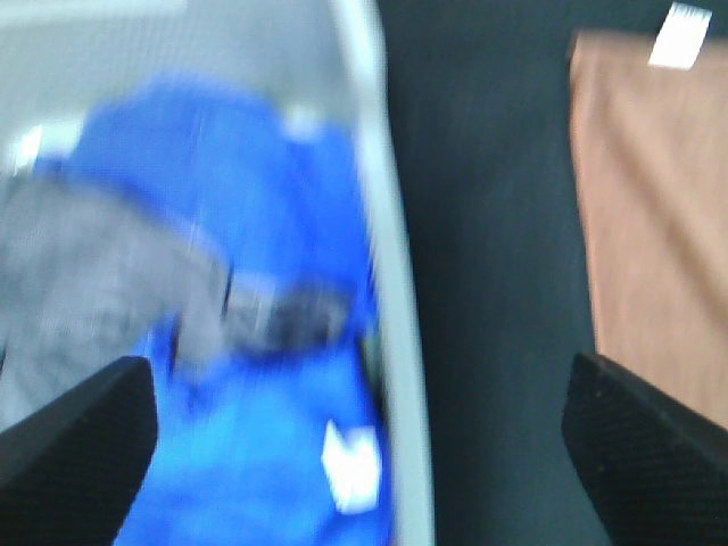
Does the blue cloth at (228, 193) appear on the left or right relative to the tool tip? That's left.
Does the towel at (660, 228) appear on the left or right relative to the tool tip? That's right.
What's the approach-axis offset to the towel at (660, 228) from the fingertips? 24.4 cm.
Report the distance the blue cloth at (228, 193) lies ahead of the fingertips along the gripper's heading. I'd say 18.7 cm.
